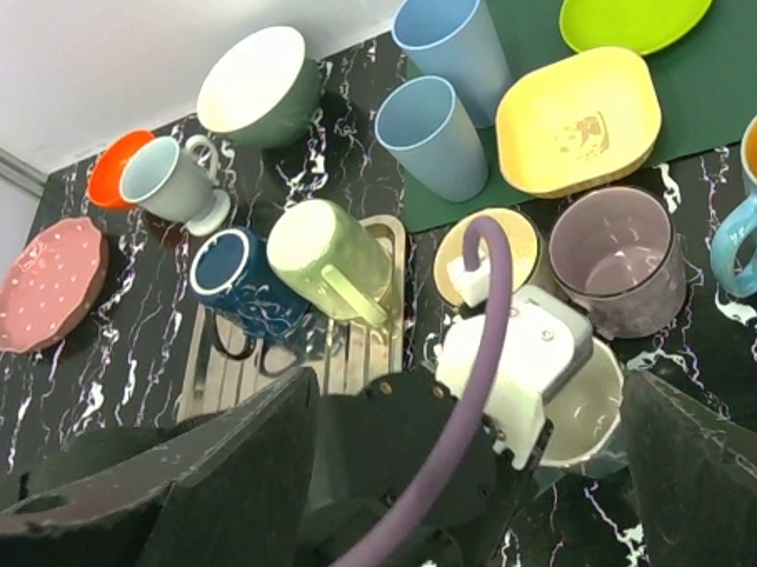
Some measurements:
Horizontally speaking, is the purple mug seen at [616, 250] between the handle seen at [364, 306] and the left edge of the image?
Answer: no
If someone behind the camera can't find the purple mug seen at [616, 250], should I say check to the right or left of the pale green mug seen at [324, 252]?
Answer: right
